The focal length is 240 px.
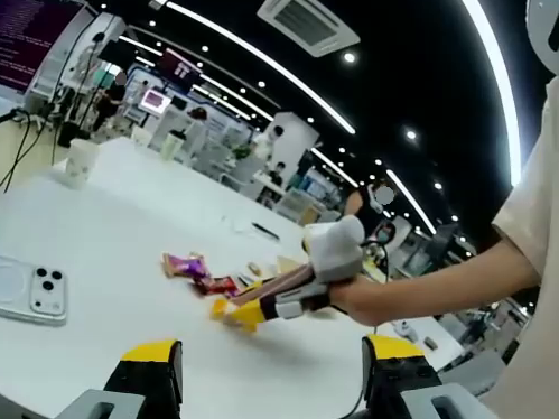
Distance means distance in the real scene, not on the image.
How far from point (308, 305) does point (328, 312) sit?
31.1 cm

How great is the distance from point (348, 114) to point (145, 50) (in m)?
5.469

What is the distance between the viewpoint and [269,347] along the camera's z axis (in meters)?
0.303

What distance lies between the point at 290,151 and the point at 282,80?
1.660m

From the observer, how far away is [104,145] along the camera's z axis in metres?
0.656

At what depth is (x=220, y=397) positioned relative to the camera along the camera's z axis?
0.181 meters

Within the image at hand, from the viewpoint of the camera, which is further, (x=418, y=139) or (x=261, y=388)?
(x=418, y=139)

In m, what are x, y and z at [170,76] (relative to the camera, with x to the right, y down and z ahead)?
(-1.229, -1.580, 2.255)

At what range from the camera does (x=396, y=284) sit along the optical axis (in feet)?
0.908

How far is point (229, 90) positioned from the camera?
17.190ft

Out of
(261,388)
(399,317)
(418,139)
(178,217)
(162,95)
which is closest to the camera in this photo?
(261,388)

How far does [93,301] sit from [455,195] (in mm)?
5488

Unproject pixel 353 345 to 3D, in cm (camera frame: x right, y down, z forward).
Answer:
(16.8, 29.6, 44.5)

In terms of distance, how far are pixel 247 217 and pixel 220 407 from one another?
0.772 metres

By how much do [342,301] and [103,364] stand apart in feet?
0.908

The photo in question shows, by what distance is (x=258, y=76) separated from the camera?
4972mm

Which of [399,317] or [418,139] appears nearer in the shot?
[399,317]

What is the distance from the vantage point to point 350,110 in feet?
13.375

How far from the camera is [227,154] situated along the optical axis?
295.9 centimetres

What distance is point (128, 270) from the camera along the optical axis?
0.884 feet

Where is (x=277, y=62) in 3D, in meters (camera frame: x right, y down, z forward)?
(-0.007, -2.447, 3.402)

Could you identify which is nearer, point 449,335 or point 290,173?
point 449,335

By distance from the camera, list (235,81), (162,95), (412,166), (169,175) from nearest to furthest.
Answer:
1. (169,175)
2. (162,95)
3. (412,166)
4. (235,81)
